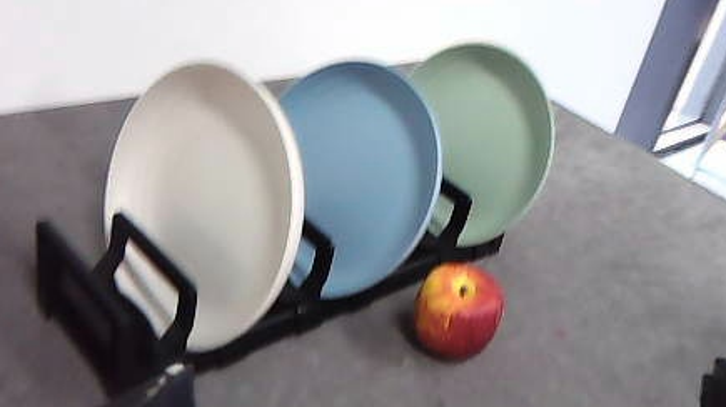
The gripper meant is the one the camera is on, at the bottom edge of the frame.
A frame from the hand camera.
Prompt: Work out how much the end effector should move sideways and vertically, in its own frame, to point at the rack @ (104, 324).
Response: Left 23.5 cm and down 16.5 cm.

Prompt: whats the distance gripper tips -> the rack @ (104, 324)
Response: 44.9 cm.

